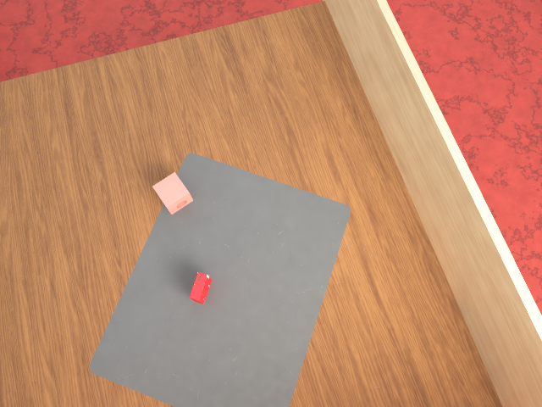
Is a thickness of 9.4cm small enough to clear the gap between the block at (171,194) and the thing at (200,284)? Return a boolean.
True
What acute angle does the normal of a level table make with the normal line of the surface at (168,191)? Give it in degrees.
0°.
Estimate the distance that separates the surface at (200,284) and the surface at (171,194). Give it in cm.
22.8cm.
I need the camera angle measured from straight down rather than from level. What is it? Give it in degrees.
19°.
